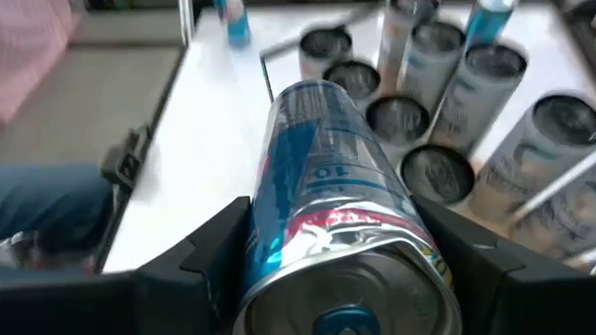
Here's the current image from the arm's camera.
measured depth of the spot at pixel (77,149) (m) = 1.510
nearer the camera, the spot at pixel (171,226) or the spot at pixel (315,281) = spot at pixel (315,281)
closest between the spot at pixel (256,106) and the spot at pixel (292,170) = spot at pixel (292,170)
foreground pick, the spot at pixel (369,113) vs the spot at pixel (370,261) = spot at pixel (370,261)
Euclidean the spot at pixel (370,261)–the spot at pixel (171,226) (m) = 0.437
